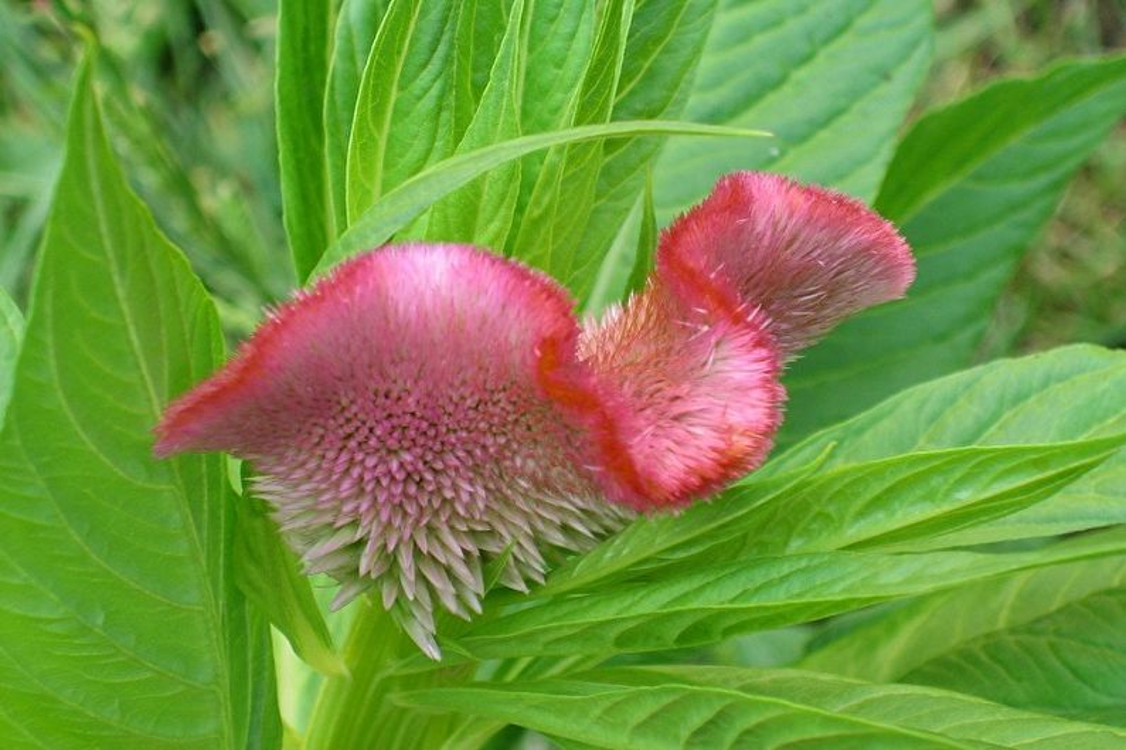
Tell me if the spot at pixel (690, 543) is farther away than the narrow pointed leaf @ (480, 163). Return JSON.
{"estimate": true}

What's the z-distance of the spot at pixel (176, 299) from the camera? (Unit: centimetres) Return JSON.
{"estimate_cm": 22.6}

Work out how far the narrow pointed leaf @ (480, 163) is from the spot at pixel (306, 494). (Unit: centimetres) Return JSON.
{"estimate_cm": 4.4}

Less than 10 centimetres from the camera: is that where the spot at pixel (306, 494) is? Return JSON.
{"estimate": false}

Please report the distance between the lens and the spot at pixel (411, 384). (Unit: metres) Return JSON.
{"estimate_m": 0.222}

